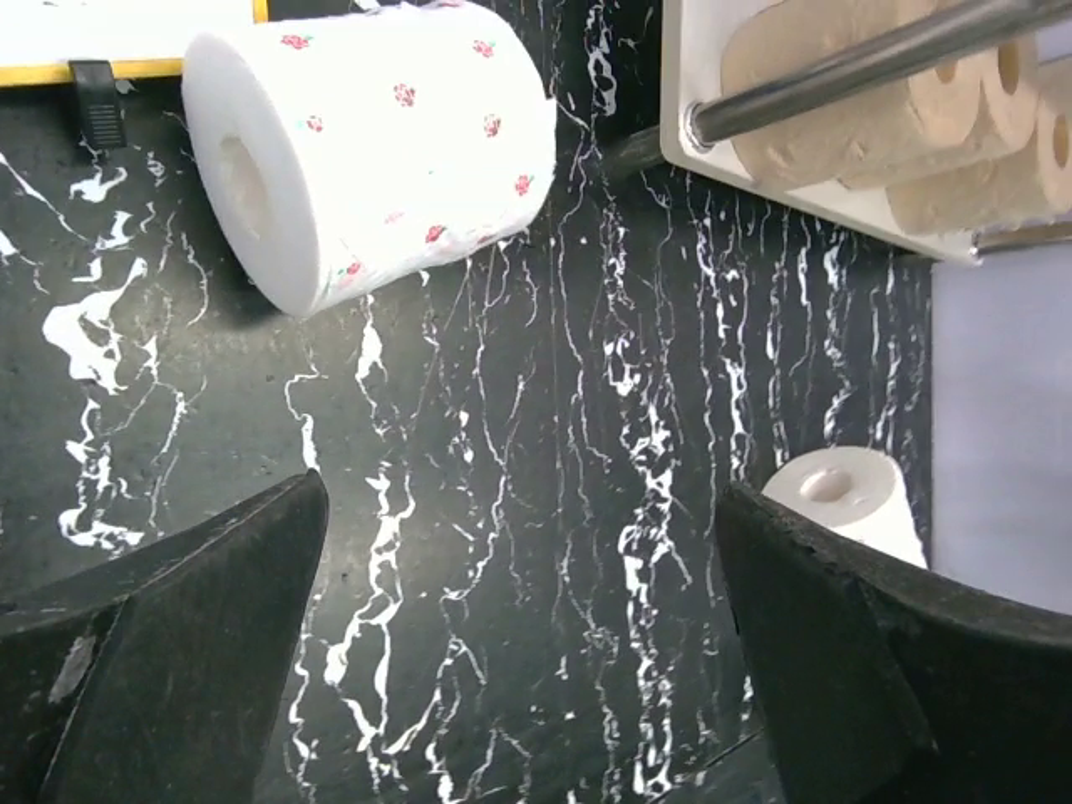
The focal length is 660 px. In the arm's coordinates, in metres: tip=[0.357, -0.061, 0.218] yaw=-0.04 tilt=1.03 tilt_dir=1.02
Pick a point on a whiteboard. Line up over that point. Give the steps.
Whiteboard: at (139, 34)
Going straight down, the gripper lands at: (248, 438)
Offset right in the image ≈ -0.049 m
Offset up in the image ≈ 0.157 m
Image right, in the arm's axes = (cos(yaw), sin(yaw)) = (cos(-0.04), sin(-0.04)) = (0.999, -0.040)
Image up, in the arm's axes = (-sin(yaw), cos(yaw)) = (0.040, 0.999)
Move = offset right × image right + offset up × image up = -0.049 × (0.999, -0.040) + 0.157 × (0.040, 0.999) = (-0.043, 0.159) m
Target = tip + move = (0.357, -0.061) + (-0.043, 0.159) = (0.314, 0.098) m
Length of the move = √((-0.043)² + 0.159²) = 0.165 m
Lined up already (within 0.02 m)? 0.165 ≥ 0.02, so no
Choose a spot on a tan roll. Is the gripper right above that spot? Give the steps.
Tan roll: at (917, 116)
Going straight down, the gripper lands at: (248, 438)
Offset right in the image ≈ 0.292 m
Offset up in the image ≈ 0.170 m
Image right, in the arm's axes = (cos(yaw), sin(yaw)) = (cos(-0.04), sin(-0.04)) = (0.999, -0.040)
Image up, in the arm's axes = (-sin(yaw), cos(yaw)) = (0.040, 0.999)
Move = offset right × image right + offset up × image up = 0.292 × (0.999, -0.040) + 0.170 × (0.040, 0.999) = (0.299, 0.158) m
Target = tip + move = (0.357, -0.061) + (0.299, 0.158) = (0.656, 0.097) m
Length of the move = √(0.299² + 0.158²) = 0.338 m
Lined up (within 0.02 m)? 0.338 ≥ 0.02, so no
